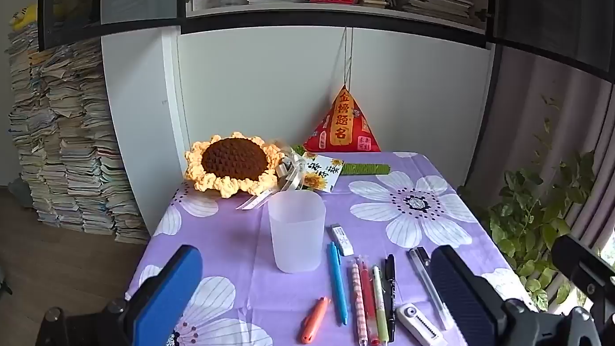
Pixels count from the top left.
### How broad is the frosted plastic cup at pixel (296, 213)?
roughly 66 millimeters

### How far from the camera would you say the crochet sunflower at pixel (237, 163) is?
Maybe 489 millimeters.

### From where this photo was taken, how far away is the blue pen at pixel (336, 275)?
Approximately 348 millimeters.

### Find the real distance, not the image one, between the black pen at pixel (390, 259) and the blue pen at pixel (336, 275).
They're about 84 millimeters apart.

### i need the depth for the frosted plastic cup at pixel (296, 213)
366 millimeters from the camera.

